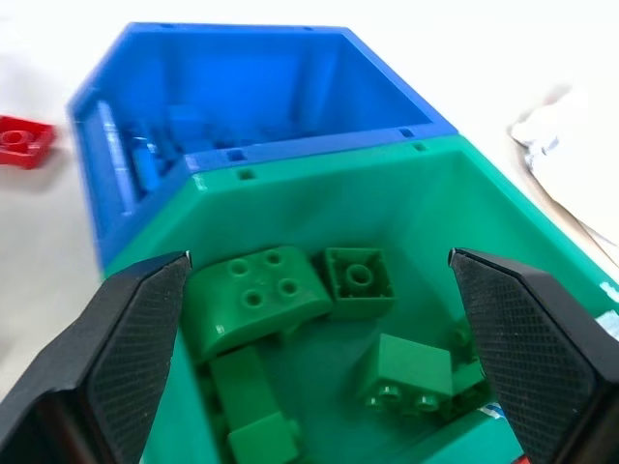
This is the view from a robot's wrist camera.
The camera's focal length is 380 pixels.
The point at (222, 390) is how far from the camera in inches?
About 5.6 in.
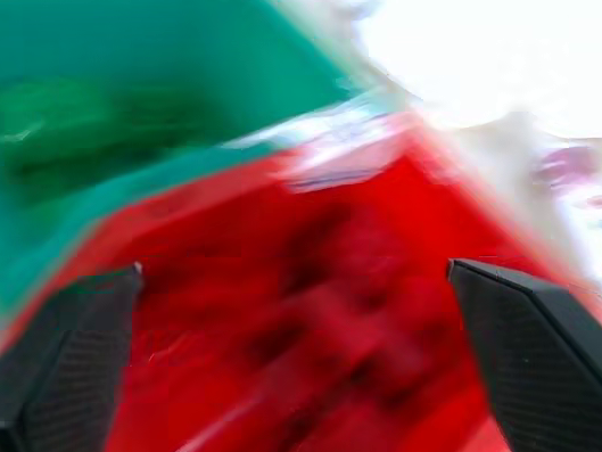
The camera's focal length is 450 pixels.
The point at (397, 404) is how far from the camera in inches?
About 6.5 in.
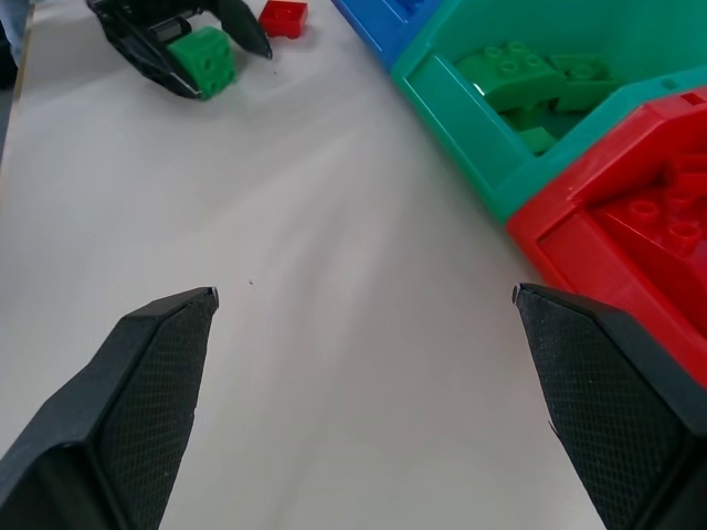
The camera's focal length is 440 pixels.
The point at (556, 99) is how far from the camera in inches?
About 10.0 in.
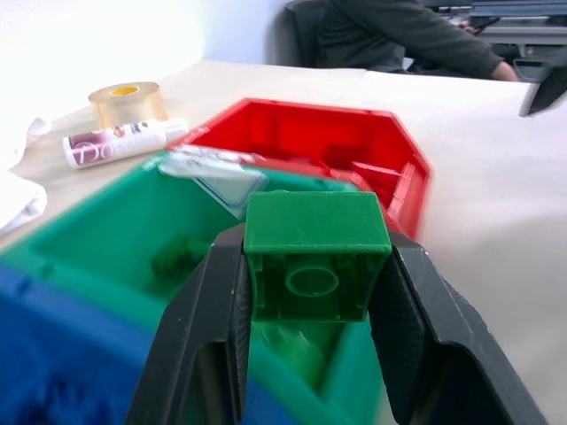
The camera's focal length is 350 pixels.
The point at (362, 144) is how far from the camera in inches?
About 12.2 in.
